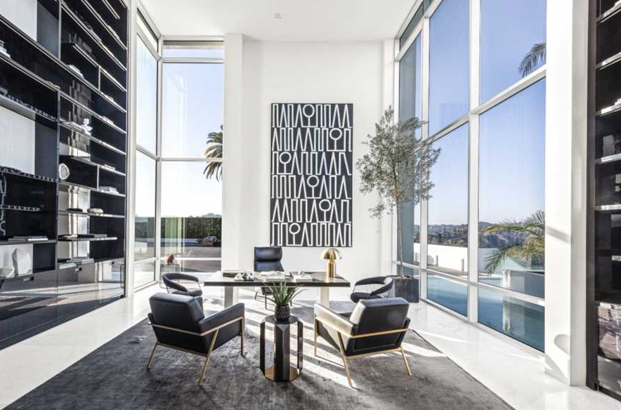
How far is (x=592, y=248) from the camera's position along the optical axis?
3315 millimetres

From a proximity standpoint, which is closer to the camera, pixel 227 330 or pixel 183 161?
pixel 227 330

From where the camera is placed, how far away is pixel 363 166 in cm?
737

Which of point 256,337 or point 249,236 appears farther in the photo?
point 249,236

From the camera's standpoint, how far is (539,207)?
4183 mm

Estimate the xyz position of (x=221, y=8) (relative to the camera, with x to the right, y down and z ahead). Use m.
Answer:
(-1.73, -3.69, 7.37)

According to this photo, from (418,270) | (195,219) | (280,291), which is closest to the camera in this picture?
(280,291)

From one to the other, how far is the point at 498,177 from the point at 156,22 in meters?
7.15

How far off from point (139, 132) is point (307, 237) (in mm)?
4110

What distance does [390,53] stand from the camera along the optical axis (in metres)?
8.79

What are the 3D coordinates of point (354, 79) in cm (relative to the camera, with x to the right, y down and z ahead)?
(93, -276, 883)

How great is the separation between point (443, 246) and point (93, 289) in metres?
5.54

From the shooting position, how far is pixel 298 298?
698 cm

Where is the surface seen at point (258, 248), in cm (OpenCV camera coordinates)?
(-94, 77, 653)

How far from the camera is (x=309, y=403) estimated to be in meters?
2.74

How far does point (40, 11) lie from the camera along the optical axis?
472cm

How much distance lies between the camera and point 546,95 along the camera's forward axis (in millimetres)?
3789

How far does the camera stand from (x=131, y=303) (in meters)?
6.00

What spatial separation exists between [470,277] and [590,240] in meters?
2.18

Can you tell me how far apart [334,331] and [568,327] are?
198cm

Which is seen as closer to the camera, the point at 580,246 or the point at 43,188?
the point at 580,246

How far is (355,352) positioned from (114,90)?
6011mm

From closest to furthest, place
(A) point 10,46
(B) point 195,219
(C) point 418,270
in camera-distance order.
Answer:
1. (A) point 10,46
2. (C) point 418,270
3. (B) point 195,219
